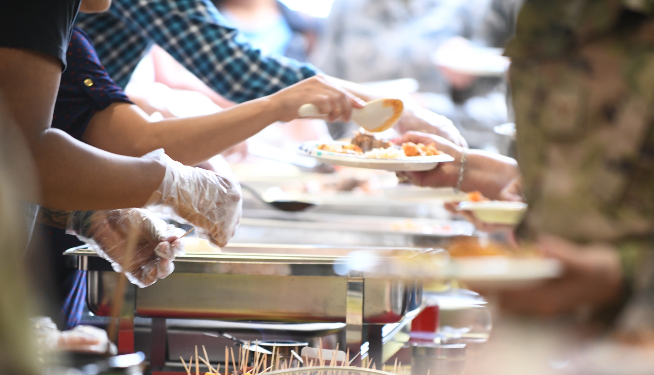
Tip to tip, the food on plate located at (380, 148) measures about 0.23 m.
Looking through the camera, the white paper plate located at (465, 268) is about 0.87 m away.
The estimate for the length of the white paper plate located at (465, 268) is 0.22 m.
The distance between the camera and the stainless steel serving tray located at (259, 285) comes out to 1.41 m.
